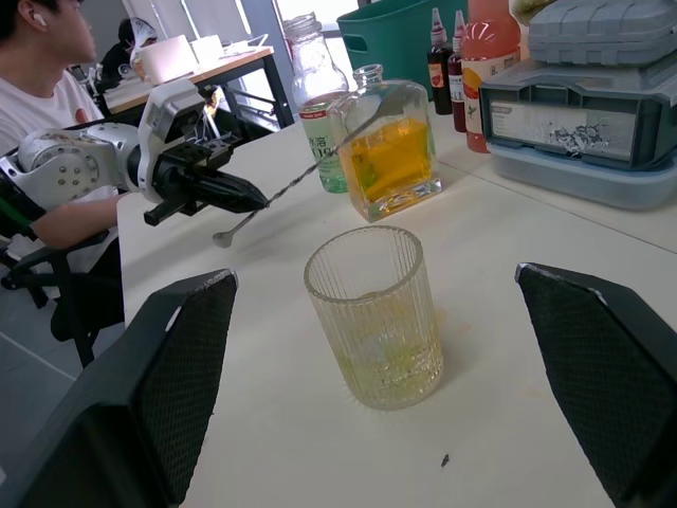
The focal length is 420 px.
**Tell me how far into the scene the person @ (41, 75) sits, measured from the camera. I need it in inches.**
36.4in

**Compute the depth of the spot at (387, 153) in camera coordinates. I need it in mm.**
407mm

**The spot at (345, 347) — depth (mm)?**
233mm

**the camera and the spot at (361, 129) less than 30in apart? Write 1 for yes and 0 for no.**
1

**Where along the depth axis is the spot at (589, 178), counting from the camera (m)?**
0.350m

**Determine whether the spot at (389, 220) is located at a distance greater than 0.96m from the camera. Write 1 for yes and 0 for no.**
0

